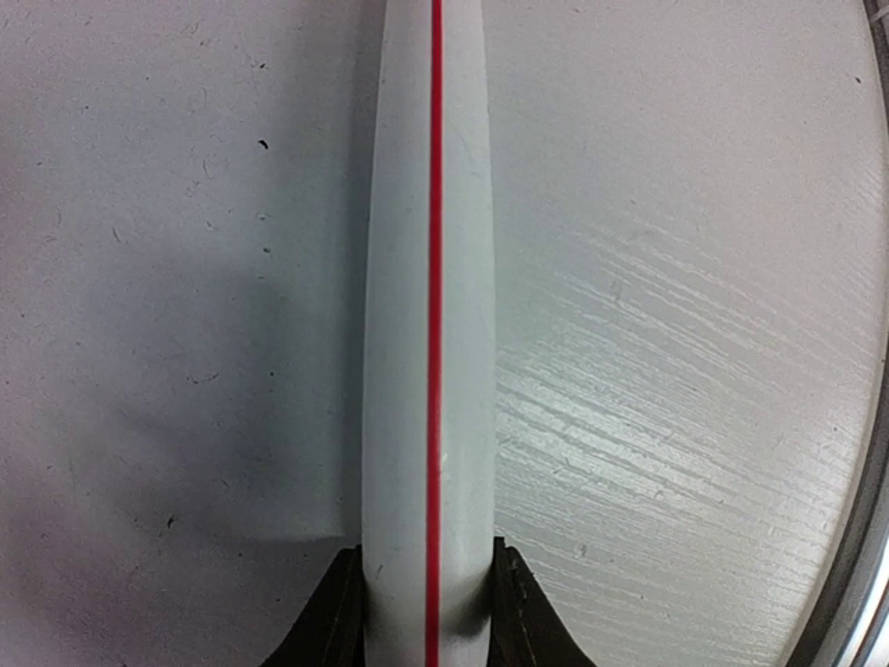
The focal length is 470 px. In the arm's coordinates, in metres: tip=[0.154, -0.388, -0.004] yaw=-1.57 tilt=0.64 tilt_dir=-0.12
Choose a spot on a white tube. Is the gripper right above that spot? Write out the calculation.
White tube: at (403, 339)
Going straight down, the gripper lands at: (433, 561)
Offset right in the picture ≈ -0.007 m
Offset up in the picture ≈ 0.046 m
Picture right, in the arm's axes = (cos(yaw), sin(yaw)) = (cos(-1.57), sin(-1.57)) = (0.001, -1.000)
Picture up, in the arm's axes = (-sin(yaw), cos(yaw)) = (1.000, 0.001)
Move = offset right · picture right + offset up · picture up = -0.007 · (0.001, -1.000) + 0.046 · (1.000, 0.001) = (0.046, 0.007) m
Goal = tip + move = (0.154, -0.388) + (0.046, 0.007) = (0.200, -0.381) m
Length of the move = √(0.046² + 0.007²) = 0.047 m
Lined up (within 0.02 m)? 0.047 ≥ 0.02, so no
